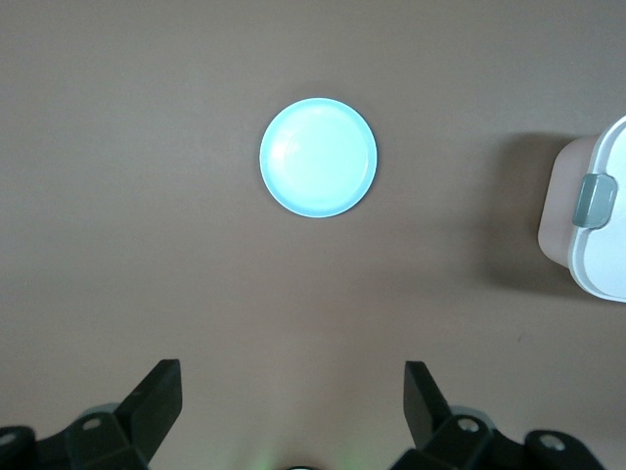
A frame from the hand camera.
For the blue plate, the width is 0.184 m.
